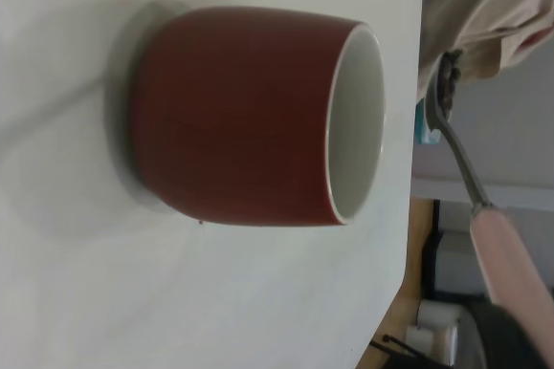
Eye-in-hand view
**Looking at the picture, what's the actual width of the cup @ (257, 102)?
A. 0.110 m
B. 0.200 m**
A. 0.110 m

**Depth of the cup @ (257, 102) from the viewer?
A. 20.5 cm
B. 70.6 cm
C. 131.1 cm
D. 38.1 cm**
A. 20.5 cm

